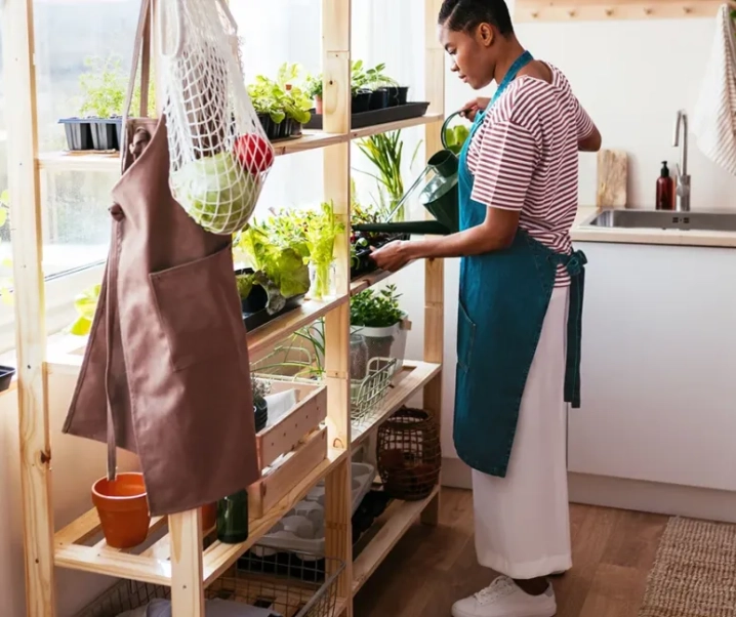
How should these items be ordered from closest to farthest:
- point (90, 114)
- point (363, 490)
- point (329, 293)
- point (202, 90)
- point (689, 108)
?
point (202, 90)
point (90, 114)
point (329, 293)
point (363, 490)
point (689, 108)

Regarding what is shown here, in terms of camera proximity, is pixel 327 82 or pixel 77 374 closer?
pixel 77 374

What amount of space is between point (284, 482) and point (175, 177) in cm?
84

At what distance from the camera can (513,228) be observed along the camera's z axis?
2439mm

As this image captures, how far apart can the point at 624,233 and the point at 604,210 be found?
0.45 m

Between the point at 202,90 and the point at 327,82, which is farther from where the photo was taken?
the point at 327,82

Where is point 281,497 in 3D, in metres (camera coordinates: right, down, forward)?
(-0.18, 0.39, 2.26)

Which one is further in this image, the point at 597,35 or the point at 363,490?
the point at 597,35

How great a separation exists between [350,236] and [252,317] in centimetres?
43

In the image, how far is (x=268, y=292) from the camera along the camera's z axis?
7.16 feet

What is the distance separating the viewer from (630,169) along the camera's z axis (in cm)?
375

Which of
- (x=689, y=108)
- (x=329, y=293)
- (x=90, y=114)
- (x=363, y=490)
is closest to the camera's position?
(x=90, y=114)

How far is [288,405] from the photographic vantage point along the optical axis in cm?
241

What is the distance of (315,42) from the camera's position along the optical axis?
10.8 ft

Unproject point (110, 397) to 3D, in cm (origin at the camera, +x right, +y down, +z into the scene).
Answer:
(-43, 15, 179)

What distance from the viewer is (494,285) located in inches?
101

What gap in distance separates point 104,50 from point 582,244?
1.57 m

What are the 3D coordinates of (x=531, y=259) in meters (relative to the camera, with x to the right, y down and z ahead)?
(0.38, -0.11, 2.54)

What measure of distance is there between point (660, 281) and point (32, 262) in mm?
2015

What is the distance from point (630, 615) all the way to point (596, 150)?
1238 millimetres

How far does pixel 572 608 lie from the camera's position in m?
2.87

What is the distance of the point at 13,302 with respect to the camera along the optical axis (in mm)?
1979

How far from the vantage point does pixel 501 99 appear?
2.40 metres
